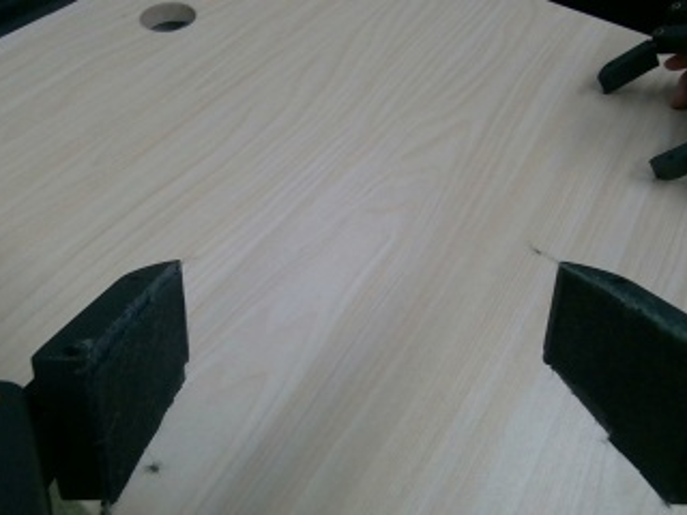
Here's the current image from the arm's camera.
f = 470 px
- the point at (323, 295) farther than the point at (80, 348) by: 19.8 cm
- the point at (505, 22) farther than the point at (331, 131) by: 9.7 cm
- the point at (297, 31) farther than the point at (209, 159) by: 9.3 cm
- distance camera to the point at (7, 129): 32.0 cm
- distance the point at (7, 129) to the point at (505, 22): 42.4 cm
